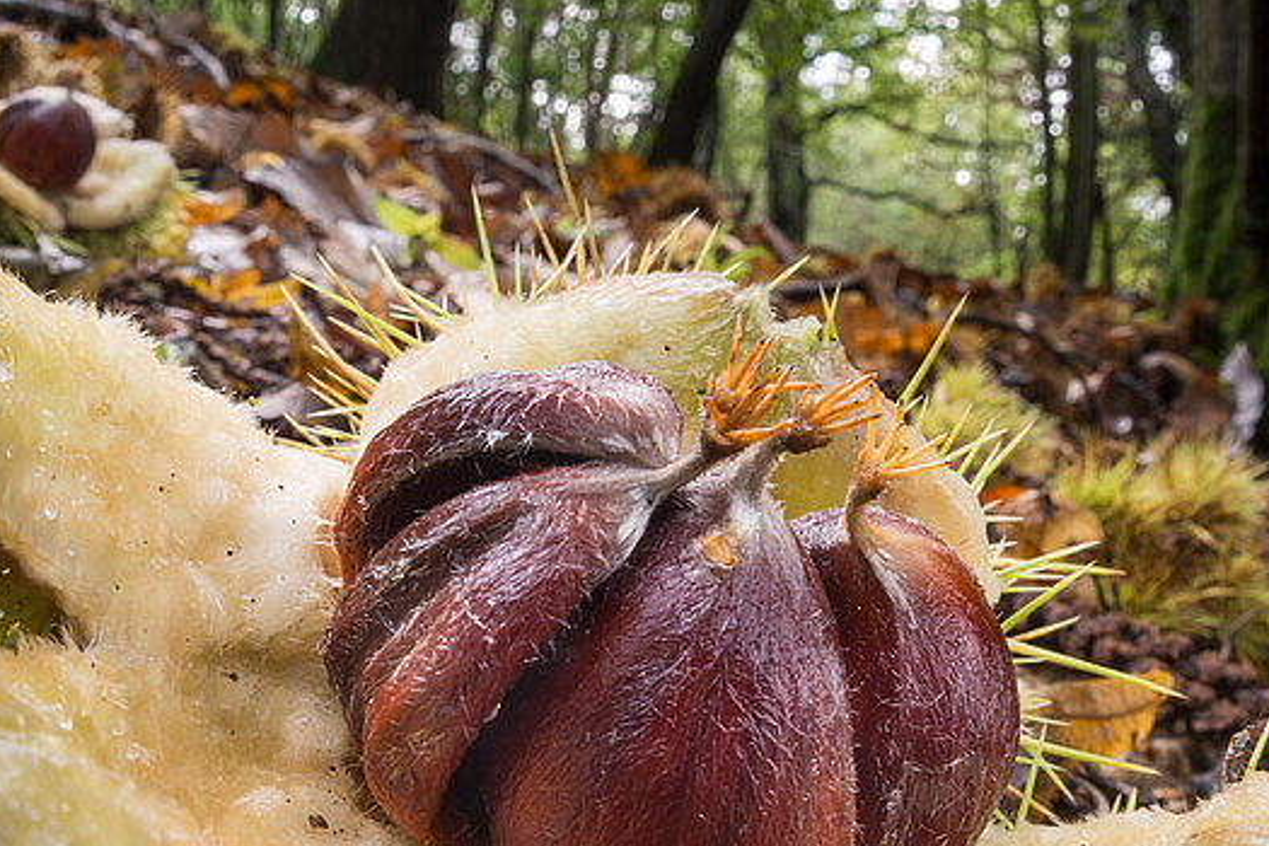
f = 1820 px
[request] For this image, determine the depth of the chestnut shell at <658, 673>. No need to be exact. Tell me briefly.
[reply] It's 0.10 metres away.
